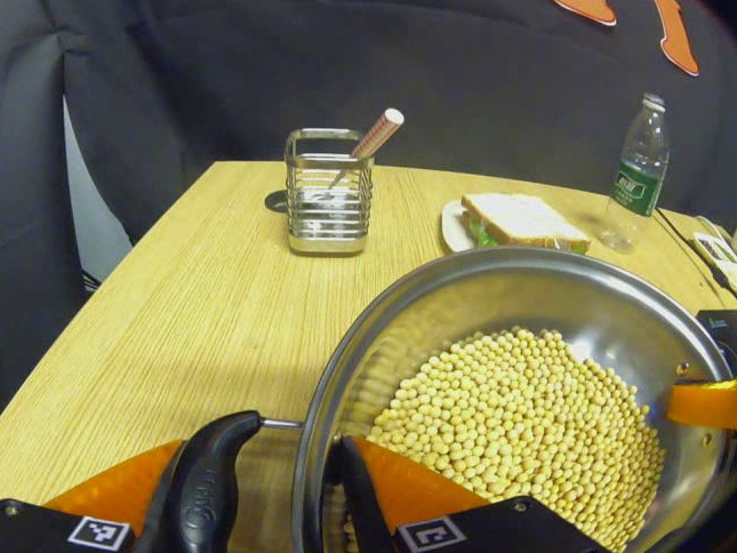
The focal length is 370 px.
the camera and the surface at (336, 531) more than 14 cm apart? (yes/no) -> no
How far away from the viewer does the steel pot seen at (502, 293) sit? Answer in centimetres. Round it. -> 20 cm
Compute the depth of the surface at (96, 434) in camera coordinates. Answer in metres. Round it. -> 0.13 m
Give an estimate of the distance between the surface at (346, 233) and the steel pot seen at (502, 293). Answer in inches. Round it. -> 5 in
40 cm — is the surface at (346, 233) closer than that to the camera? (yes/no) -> yes
